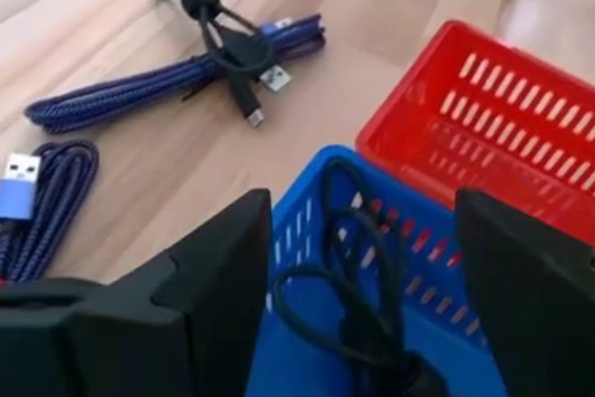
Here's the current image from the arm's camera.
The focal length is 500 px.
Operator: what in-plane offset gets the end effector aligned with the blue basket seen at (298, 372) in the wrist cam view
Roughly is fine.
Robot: 2 centimeters left and 10 centimeters down
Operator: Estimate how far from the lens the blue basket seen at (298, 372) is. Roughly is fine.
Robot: 19 centimeters
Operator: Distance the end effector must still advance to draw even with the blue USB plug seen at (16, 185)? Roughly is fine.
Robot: 8 centimeters
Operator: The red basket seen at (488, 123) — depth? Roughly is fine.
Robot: 27 centimeters
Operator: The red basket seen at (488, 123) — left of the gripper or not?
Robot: no
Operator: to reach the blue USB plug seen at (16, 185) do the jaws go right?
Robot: no
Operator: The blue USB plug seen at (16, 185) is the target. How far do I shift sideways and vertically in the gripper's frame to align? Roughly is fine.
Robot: 13 centimeters left and 3 centimeters down
